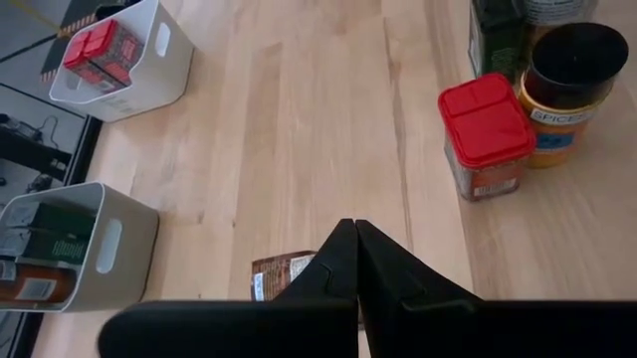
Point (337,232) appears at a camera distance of 92 millimetres.
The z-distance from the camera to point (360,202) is 315 millimetres.
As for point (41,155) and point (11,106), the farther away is point (11,106).
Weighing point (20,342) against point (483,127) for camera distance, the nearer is point (483,127).
